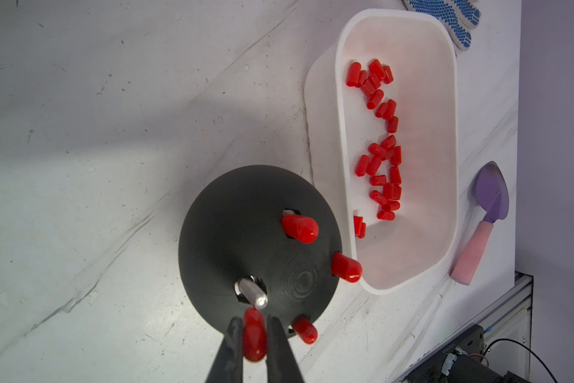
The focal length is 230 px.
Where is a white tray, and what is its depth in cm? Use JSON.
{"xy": [404, 245], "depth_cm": 28.9}
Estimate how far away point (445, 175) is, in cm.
26.7
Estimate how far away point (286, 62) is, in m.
0.236
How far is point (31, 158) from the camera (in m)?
0.166
